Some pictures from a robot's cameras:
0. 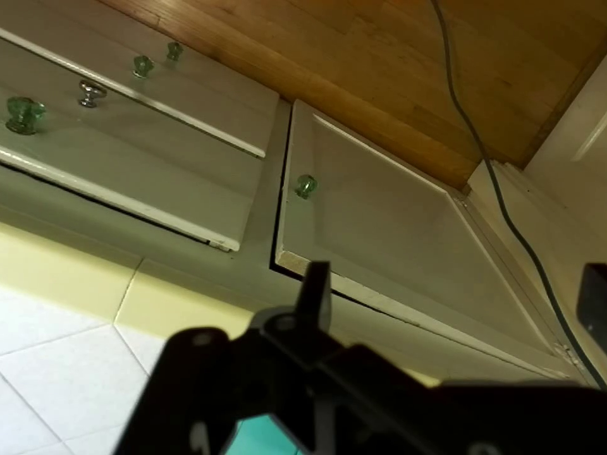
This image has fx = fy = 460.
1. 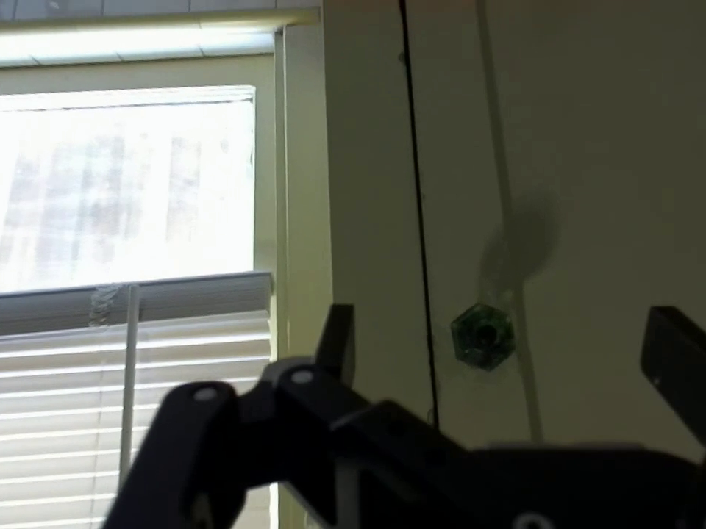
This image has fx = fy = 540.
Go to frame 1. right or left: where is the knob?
right
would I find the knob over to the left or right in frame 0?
left
